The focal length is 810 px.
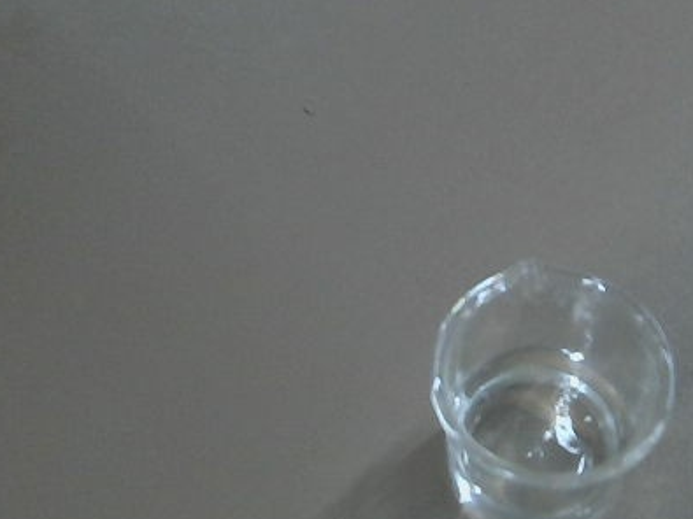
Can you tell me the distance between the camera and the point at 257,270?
25.5 cm

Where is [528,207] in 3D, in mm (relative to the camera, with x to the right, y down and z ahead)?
(57, -16, 252)

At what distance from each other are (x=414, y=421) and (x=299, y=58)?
145mm

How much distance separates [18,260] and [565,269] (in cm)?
17.2

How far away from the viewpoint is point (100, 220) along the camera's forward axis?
0.274m

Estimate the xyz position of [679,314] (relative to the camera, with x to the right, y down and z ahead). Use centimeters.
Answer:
(9.6, 1.6, 22.5)

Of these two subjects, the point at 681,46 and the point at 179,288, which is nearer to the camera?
the point at 179,288

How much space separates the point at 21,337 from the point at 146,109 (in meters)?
0.091

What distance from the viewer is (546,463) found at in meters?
0.210

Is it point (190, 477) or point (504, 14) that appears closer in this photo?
point (190, 477)

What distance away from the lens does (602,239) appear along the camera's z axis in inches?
9.53

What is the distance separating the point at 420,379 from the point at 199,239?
8.6 cm

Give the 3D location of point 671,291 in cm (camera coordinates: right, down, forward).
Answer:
(9.5, 0.9, 23.0)

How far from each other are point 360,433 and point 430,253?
0.061 meters

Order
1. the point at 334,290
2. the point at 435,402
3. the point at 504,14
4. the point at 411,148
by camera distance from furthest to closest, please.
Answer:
1. the point at 504,14
2. the point at 411,148
3. the point at 334,290
4. the point at 435,402

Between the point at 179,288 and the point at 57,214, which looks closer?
the point at 179,288

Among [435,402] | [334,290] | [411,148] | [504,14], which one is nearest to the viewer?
[435,402]

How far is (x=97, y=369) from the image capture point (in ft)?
0.806

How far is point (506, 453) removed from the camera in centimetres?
21.3

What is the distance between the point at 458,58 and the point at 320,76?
0.163 ft

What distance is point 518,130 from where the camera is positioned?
0.268 m

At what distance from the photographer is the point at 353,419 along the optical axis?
8.85 inches

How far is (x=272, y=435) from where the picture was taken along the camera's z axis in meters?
0.226
